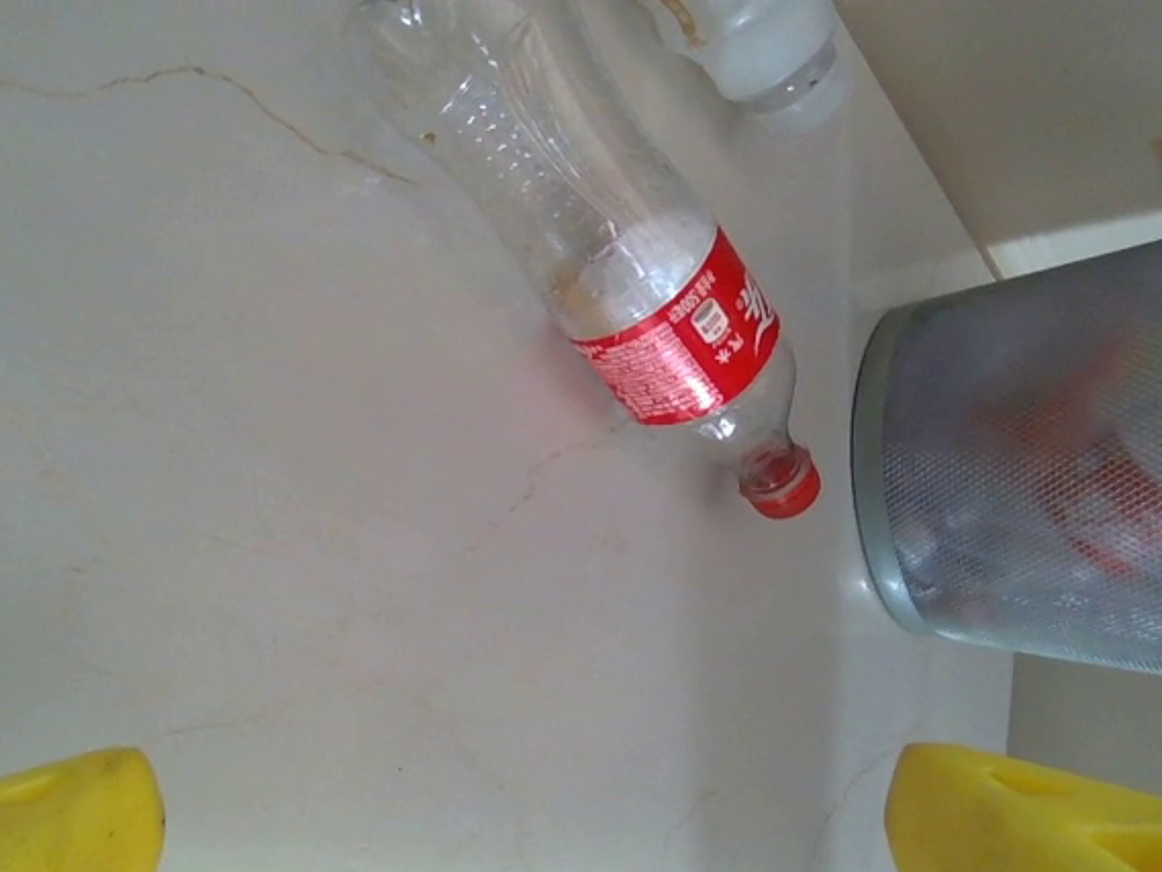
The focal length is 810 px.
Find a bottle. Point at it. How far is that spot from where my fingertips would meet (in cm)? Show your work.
Where the fingertips would meet: pixel (523, 787), depth: about 9.4 cm
Bottle: pixel (497, 86), depth: about 21.1 cm
Forward = object depth - fingertip depth = 21.1 - 9.4 = 11.7 cm
Right of the fingertips: about -0.5 cm
Down from the fingertips: about -14.1 cm
Total distance = sqrt(forward^2 + right^2 + down^2) = sqrt(11.7^2 + (-0.5)^2 + (-14.1)^2) = 18.3 cm
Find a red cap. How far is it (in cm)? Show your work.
Pixel: (783, 501)
Edge pixels: (758, 509), (815, 469)
Span in the image = sqrt((815 - 758)^2 + (509 - 469)^2) = 70 px
Physical span: about 2.7 cm
Depth = focal length * physical span / span in the image = 810 * 2.7 / 70 = 31.2 cm
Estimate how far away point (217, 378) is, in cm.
20.4
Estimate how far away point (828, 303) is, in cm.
43.8
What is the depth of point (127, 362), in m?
0.190
